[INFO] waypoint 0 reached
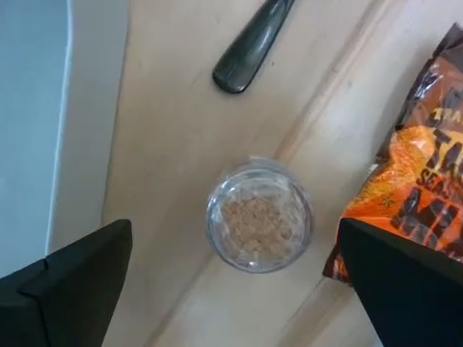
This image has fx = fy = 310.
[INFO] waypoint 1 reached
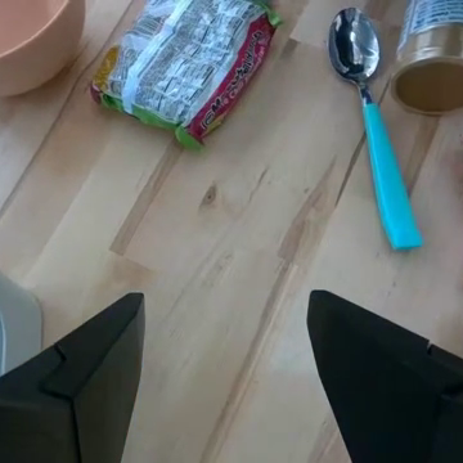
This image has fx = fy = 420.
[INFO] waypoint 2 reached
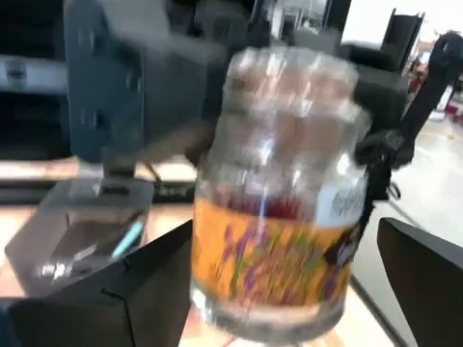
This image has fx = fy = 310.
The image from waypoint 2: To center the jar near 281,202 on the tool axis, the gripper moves 0.7 centimetres left and 2.9 centimetres up.
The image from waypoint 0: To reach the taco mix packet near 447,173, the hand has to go right.
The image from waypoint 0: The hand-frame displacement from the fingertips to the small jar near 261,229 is 0.7 centimetres right, 0.4 centimetres up and 0.6 centimetres back.
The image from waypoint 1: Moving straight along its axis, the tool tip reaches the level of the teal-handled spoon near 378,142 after 20.0 centimetres.
